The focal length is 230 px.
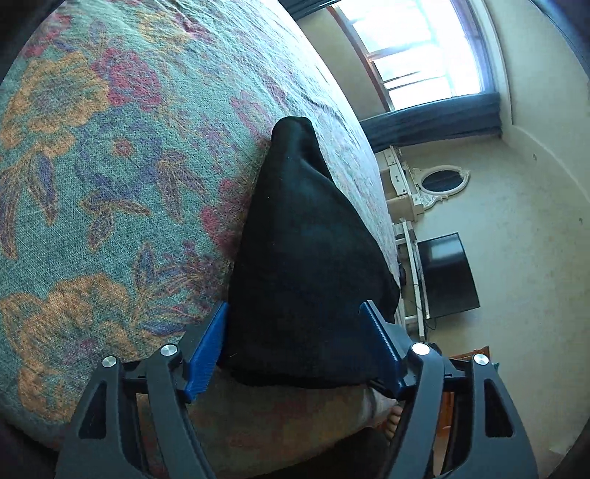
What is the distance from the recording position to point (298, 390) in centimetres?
16.7

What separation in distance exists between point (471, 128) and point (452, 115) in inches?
17.02

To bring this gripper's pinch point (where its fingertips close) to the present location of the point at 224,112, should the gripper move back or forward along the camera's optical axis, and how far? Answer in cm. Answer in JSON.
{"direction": "forward", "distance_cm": 3.8}

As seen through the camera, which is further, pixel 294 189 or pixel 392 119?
pixel 392 119

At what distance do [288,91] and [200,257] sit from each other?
0.348m

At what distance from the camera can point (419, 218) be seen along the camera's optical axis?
254.9cm

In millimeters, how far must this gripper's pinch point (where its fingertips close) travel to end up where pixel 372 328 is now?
48

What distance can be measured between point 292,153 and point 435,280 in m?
2.141

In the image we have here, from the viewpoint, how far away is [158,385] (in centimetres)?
5.3

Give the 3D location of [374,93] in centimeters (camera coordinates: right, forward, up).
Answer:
(114.1, 256.7, 224.5)

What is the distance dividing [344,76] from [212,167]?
3351mm

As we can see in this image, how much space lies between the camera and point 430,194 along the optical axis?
2.584 metres

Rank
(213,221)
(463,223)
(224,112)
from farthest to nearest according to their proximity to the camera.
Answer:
1. (463,223)
2. (224,112)
3. (213,221)

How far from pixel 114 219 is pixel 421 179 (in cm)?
346.5

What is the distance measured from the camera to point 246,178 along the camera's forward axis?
17.7 centimetres

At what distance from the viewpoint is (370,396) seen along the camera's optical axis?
1.086 feet

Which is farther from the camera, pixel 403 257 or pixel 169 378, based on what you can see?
pixel 403 257

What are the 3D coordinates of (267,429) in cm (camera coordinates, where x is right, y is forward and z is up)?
(-2.0, 12.2, -13.0)

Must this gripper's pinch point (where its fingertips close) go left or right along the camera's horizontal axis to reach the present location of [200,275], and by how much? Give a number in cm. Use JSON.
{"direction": "left", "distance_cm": 5.3}

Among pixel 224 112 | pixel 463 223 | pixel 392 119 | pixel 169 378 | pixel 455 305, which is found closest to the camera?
pixel 169 378

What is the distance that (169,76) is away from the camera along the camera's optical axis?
0.380 ft

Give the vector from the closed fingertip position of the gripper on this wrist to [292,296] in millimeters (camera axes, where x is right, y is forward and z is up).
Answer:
(-1, 12, 4)

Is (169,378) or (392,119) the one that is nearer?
(169,378)

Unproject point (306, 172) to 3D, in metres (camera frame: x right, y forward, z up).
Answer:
(0.010, 0.200, 0.069)

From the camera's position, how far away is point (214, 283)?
12.6 centimetres

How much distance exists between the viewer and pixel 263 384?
128 millimetres

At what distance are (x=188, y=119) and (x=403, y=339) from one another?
0.616 feet
